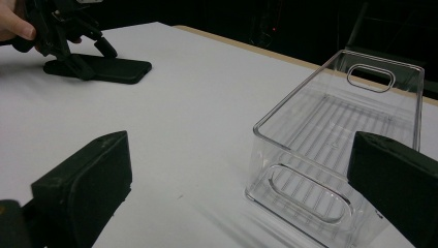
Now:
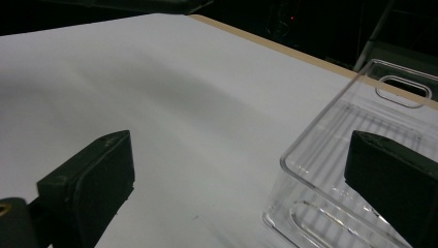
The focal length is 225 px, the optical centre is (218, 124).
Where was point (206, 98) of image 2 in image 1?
[189, 95]
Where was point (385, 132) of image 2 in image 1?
[359, 117]
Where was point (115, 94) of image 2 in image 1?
[100, 94]
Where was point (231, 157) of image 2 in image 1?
[215, 144]
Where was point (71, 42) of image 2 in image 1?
hidden
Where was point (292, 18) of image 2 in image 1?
[274, 29]
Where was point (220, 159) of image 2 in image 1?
[204, 146]
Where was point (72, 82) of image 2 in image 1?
[58, 85]
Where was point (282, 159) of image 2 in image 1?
[255, 128]
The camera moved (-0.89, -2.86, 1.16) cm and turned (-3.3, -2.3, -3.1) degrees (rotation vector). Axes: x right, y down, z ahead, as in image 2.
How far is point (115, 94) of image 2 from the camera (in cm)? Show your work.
In image 1: (100, 94)
Lens distortion: small
Corrected for the turn = (100, 94) rotated by (3.3, 2.3, 3.1) degrees = (112, 75)
Shift in y = 75 - 94 = -19 px
Pixels from centre = 75 - 124 = -49 px
Depth = (focal length × move down - pixels from centre × move ahead) / shift = (225 × (-2.86) - (-49) × 1.16) / (-19) = (-643.5 - (-56.84)) / (-19) = -586.66 / (-19) = 30.9 cm
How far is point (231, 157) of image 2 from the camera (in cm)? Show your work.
In image 1: (215, 144)
Lens distortion: small
Corrected for the turn = (215, 144) rotated by (3.3, 2.3, 3.1) degrees = (223, 131)
Shift in y = 131 - 157 = -26 px
Pixels from centre = 131 - 124 = 7 px
Depth = (focal length × move down - pixels from centre × move ahead) / shift = (225 × (-2.86) - 7 × 1.16) / (-26) = (-643.5 - 8.12) / (-26) = -651.62 / (-26) = 25.1 cm
